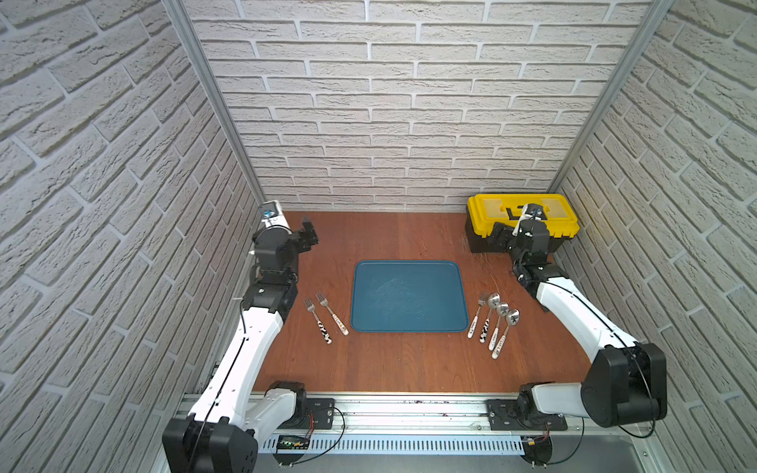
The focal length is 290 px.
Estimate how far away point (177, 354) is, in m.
0.750
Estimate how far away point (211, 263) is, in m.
0.885
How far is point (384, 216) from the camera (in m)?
1.219
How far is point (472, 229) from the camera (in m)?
1.002
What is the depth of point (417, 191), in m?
1.190
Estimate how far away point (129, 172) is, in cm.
59.4
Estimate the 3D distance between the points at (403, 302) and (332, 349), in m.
0.268
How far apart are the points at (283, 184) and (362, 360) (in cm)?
75.2
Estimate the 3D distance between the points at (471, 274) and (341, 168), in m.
0.631
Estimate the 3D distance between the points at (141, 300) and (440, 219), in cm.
98.3
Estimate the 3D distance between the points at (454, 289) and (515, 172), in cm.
52.3
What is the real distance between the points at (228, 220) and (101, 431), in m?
0.611
